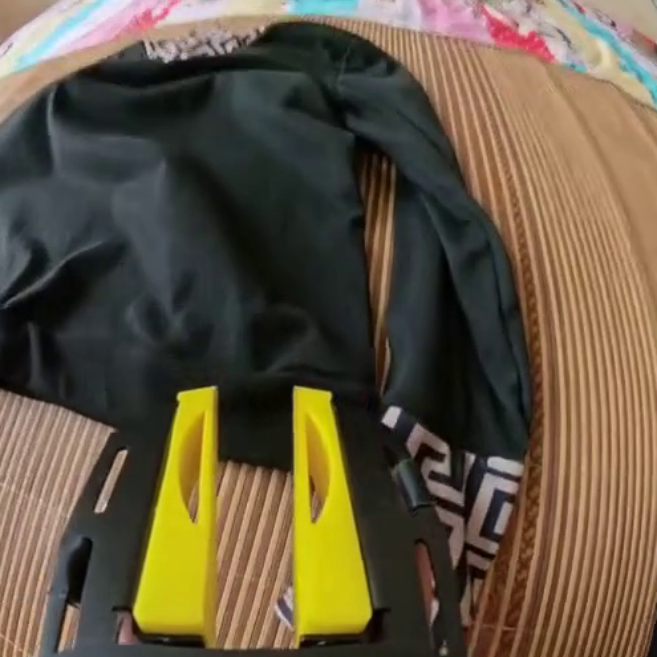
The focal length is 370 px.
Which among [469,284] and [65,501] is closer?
[65,501]

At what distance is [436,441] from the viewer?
0.581 feet

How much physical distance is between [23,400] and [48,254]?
0.11m

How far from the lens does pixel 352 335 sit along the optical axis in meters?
0.20

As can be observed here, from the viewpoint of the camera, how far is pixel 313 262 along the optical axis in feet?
0.74

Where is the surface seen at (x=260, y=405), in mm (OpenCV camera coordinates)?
(-33, 38, 181)

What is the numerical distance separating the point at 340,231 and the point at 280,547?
0.604ft

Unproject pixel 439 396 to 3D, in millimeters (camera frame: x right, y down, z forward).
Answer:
(58, 33, 188)

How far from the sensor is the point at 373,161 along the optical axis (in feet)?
0.92

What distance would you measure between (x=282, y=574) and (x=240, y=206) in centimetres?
21.8

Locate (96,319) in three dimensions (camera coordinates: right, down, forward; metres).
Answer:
(-0.139, -0.010, 0.199)

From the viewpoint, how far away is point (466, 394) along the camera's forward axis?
19.6 centimetres

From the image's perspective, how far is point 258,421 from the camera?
0.18 m

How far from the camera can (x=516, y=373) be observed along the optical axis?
0.20m

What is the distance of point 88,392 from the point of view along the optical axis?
179mm

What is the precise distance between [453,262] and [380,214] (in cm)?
6.2

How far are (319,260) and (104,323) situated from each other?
0.443ft

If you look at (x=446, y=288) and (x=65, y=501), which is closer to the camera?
(x=65, y=501)

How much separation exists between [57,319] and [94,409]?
71 mm

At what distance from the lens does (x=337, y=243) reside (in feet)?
0.76
